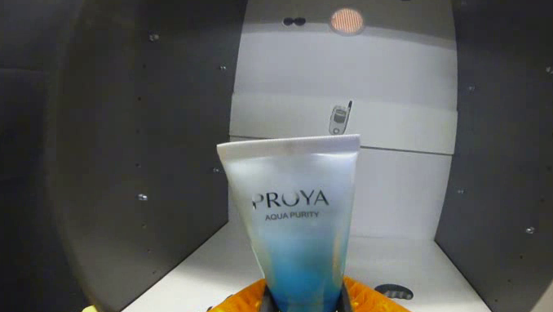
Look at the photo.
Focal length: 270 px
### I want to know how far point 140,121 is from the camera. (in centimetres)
20.8

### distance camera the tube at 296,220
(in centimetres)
8.9

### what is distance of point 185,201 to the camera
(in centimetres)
29.0

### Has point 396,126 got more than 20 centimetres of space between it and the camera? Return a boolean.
True

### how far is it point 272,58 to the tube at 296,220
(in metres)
0.330

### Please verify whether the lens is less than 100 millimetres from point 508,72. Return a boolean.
False

